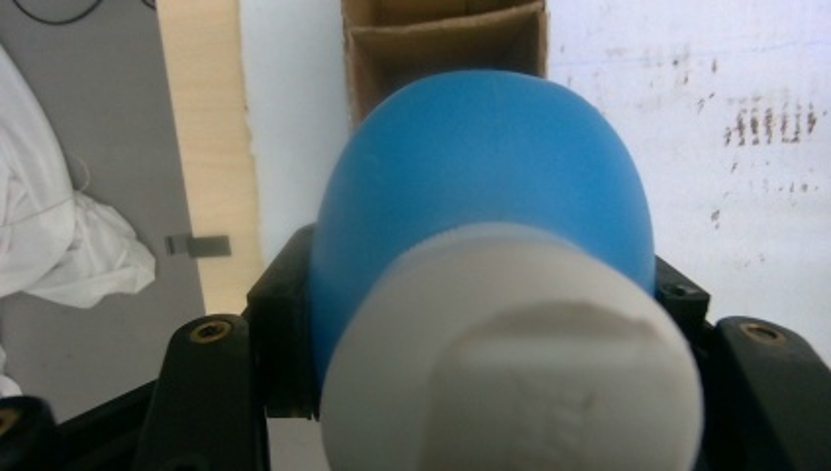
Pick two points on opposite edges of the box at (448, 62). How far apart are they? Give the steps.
True size ≈ 9.9 cm
Endpoints: (345, 62), (545, 62)
Size in pixels = 545 - 345 = 200 px
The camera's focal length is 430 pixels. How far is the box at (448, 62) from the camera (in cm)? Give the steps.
Depth = focal length * true size / size in pixels = 430 * 9.9 / 200 = 21.3 cm
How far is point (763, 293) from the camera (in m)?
0.384
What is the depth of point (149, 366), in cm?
119.9
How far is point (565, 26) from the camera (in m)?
0.354
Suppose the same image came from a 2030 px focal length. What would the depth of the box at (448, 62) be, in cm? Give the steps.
Depth = focal length * true size / size in pixels = 2030 * 9.9 / 200 = 100.5 cm
